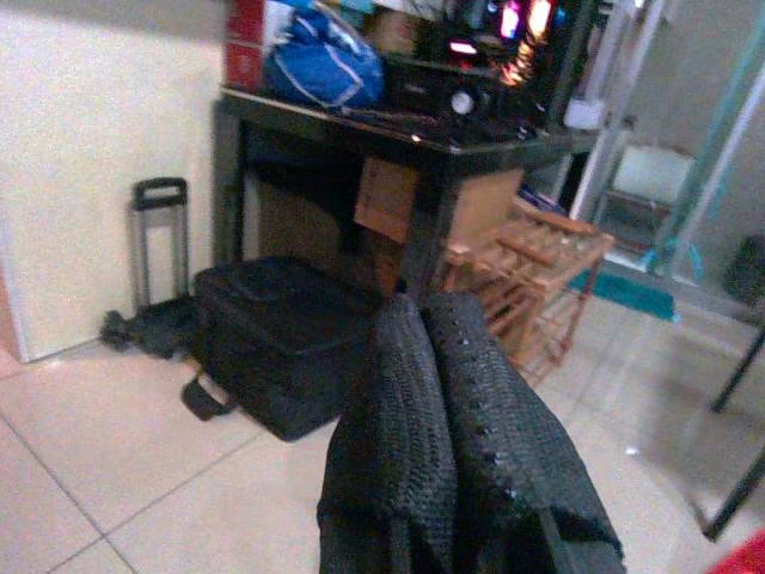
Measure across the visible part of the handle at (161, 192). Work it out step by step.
True size: about 13.2 cm
Opposite edges: (134, 196), (187, 189)
Size in pixels = sqrt((187 - 134)^2 + (196 - 189)^2) = 53 px
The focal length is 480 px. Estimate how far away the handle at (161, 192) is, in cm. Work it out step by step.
Distance from the camera = focal length * true size / size in pixels = 480 * 13.2 / 53 = 119.5 cm
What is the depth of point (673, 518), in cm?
101.8
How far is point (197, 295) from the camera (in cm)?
113.0
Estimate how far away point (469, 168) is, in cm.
102.5
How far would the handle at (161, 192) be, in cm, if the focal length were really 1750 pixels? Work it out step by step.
Distance from the camera = focal length * true size / size in pixels = 1750 * 13.2 / 53 = 435.8 cm
